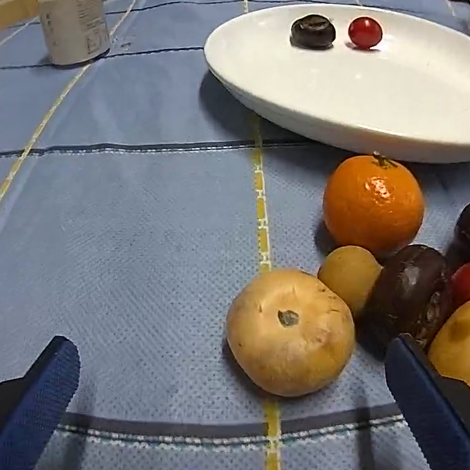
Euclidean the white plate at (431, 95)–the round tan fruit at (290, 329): 24.6cm
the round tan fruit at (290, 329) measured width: 4.3cm
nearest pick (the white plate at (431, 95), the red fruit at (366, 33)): the white plate
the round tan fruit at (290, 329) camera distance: 12.4cm
